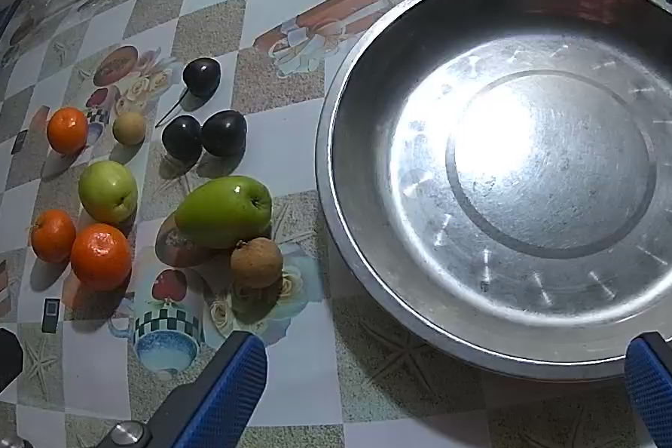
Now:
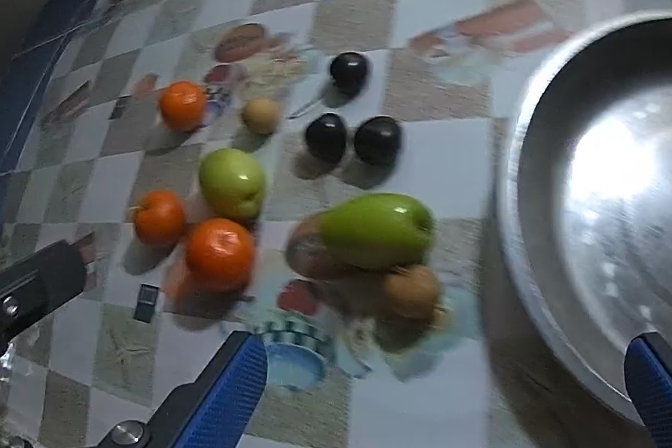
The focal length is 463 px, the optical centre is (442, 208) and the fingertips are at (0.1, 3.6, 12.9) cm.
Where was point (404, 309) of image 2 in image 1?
[249, 280]
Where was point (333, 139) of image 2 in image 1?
[188, 139]
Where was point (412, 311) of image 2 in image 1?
[256, 281]
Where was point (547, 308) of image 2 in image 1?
[362, 259]
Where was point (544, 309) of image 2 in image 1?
[364, 262]
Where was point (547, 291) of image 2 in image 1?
[373, 246]
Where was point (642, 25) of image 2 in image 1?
out of view
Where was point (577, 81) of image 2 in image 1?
[398, 48]
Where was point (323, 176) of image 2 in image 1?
[184, 174]
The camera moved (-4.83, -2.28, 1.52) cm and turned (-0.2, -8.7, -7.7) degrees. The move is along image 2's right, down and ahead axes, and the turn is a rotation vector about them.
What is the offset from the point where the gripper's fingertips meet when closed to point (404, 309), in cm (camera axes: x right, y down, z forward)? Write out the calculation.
In image 1: (249, 280)
Lens distortion: too large to triangulate
Depth by eye ≈ 20.7 cm
Right of the camera = (x - centre x) * depth / focal length = (404 - 442) * 20.7 / 463 = -1.7 cm
Down from the camera = (y - centre y) * depth / focal length = (309 - 208) * 20.7 / 463 = 4.5 cm
From the fingertips = (right, down, depth) - fingertips = (-1.7, 4.5, 20.7) - (0.1, 3.6, 12.9) = (-1.8, 0.9, 7.8) cm
Between the fingers? no
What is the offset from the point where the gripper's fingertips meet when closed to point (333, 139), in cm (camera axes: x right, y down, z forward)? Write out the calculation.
In image 1: (188, 139)
Lens distortion: too large to triangulate
Depth by eye ≈ 25.6 cm
Right of the camera ≈ -6.2 cm
Down from the camera ≈ -3.9 cm
From the fingertips = (right, down, depth) - fingertips = (-6.2, -3.9, 25.6) - (0.1, 3.6, 12.9) = (-6.3, -7.5, 12.7) cm
Between the fingers? no
